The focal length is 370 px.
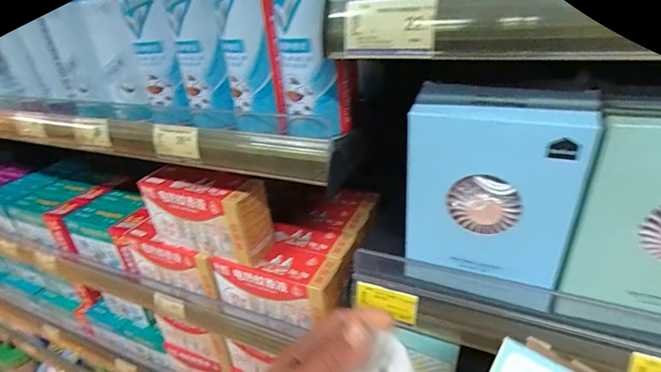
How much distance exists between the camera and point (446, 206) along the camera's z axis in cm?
33.8

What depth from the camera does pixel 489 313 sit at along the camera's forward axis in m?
0.362

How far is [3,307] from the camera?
107.9cm

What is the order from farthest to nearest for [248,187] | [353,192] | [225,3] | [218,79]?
[353,192] > [248,187] > [218,79] > [225,3]

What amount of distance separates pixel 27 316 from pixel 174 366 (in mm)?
569

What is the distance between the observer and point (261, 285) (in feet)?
1.641

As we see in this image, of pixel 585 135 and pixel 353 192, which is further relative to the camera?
pixel 353 192

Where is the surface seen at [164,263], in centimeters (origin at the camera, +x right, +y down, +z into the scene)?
(-26.2, 12.2, 57.9)

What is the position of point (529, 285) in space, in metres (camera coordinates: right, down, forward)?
(0.182, 0.091, 0.335)

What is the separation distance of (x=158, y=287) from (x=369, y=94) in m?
0.473

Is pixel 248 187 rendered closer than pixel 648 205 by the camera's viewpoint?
No

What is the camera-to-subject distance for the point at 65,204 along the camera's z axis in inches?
28.68

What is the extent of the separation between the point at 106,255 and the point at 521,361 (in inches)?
27.44

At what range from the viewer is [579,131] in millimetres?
258

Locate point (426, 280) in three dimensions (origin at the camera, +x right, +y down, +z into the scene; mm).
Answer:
(100, 99, 383)

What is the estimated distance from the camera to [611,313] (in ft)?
1.045

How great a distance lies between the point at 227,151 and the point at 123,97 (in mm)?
184

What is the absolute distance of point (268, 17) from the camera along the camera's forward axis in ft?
1.107

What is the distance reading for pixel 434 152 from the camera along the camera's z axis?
31.5 cm

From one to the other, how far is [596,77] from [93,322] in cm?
101.7

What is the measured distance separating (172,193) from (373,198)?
317mm

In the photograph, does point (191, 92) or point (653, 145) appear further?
point (191, 92)

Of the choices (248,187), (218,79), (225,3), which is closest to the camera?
(225,3)
